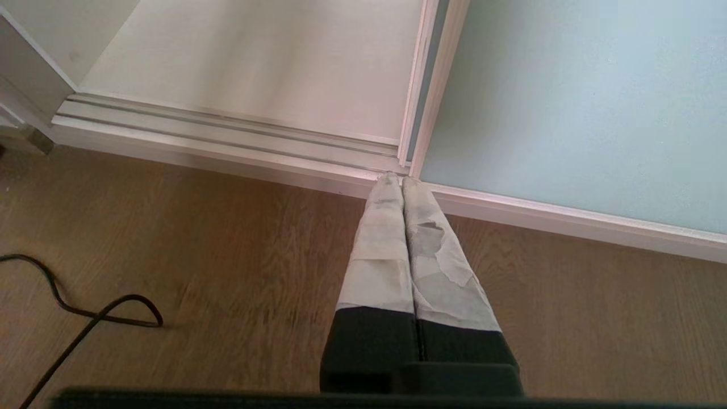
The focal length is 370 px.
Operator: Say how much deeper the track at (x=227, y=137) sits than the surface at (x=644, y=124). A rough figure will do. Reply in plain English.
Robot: Looks like 0.26 metres.
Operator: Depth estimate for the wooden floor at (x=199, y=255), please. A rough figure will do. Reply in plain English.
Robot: 0.69 metres.
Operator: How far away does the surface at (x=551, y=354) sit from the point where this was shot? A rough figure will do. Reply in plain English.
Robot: Looks like 0.64 metres.
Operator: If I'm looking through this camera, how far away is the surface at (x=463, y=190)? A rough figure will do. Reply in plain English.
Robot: Approximately 0.68 metres.
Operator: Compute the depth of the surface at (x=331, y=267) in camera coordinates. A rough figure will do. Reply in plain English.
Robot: Estimated at 0.69 metres.
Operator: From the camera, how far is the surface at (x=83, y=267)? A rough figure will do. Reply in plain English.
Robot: Approximately 0.67 metres.
